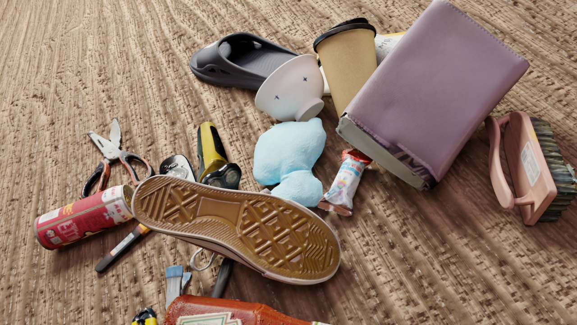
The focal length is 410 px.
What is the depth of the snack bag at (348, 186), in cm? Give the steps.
Opposite edges: (357, 149), (334, 212)
Real span parallel to the image plane ≈ 8.7 cm
Span in the image = √((357 − 334)² + (212 − 149)²) = 67 px
Depth = focal length × real span / span in the image = 410 × 8.7 / 67 = 53.2 cm
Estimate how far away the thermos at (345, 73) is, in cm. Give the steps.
Opposite edges: (316, 38), (343, 113)
Real span parallel to the image plane ≈ 11.5 cm
Span in the image = √((343 − 316)² + (113 − 38)²) = 80 px
Depth = focal length × real span / span in the image = 410 × 11.5 / 80 = 58.9 cm
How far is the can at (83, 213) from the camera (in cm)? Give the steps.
Opposite edges: (34, 233), (132, 195)
Real span parallel to the image plane ≈ 15.2 cm
Span in the image = √((132 − 34)² + (233 − 195)²) = 105 px
Depth = focal length × real span / span in the image = 410 × 15.2 / 105 = 59.4 cm
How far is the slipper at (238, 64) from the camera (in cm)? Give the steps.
Opposite edges: (189, 66), (299, 54)
Real span parallel to the image plane ≈ 19.8 cm
Span in the image = √((299 − 189)² + (66 − 54)²) = 111 px
Depth = focal length × real span / span in the image = 410 × 19.8 / 111 = 73.1 cm
